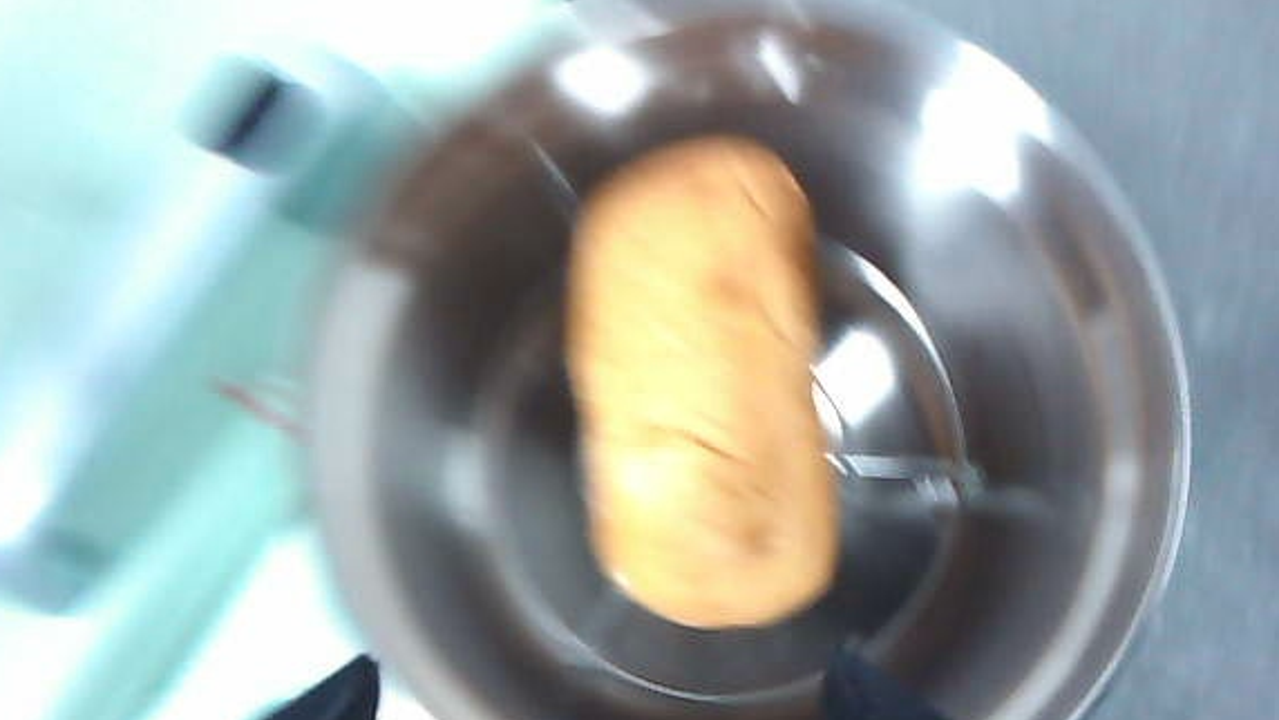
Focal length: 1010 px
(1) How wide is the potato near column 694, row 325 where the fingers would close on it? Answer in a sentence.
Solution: To fit around the potato near column 694, row 325, the fingers should spread 4 cm.
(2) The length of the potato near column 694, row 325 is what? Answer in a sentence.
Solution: The overall length of the potato near column 694, row 325 works out to 9 cm.
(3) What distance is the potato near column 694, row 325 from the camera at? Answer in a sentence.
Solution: Relative to the camera, the potato near column 694, row 325 sits at a depth of 18 cm.
